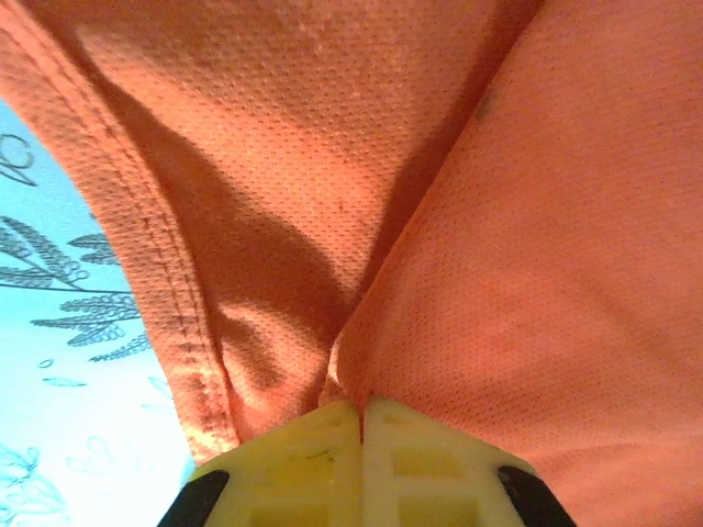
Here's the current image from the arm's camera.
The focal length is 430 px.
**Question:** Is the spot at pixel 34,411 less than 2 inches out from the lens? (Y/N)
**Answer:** N

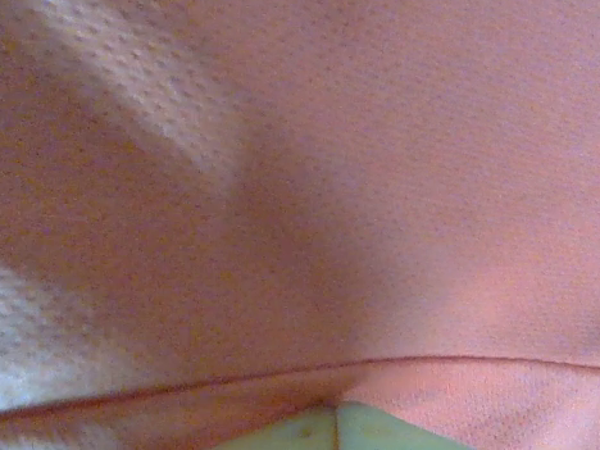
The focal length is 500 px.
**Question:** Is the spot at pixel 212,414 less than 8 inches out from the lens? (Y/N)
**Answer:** Y

